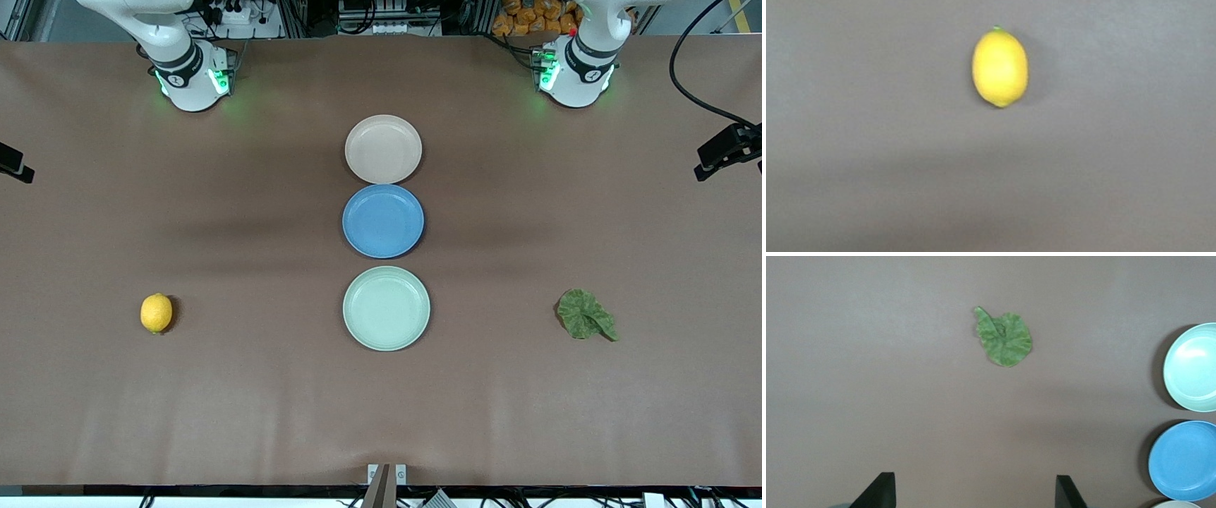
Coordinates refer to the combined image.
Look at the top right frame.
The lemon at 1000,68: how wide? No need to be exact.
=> 0.07 m.
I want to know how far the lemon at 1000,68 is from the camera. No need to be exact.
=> 0.53 m.
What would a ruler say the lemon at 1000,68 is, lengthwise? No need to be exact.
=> 0.09 m.
